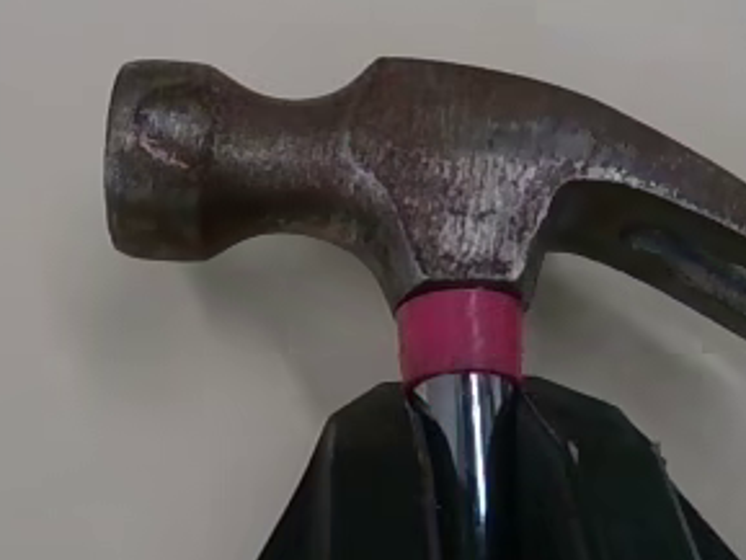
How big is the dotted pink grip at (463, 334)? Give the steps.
Real size ≈ 1.1 cm
Opposite edges: (398, 339), (519, 331)
Size in the image = √((519 - 398)² + (339 - 331)²) = 121 px
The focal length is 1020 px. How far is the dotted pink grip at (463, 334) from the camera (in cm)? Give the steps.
Depth = focal length · real size / size in the image = 1020 · 1.1 / 121 = 9.3 cm
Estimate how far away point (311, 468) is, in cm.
8.2
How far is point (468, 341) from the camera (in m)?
0.094
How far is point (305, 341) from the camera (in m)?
0.119
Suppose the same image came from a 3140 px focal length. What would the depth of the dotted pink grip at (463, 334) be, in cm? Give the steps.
Depth = focal length · real size / size in the image = 3140 · 1.1 / 121 = 28.5 cm
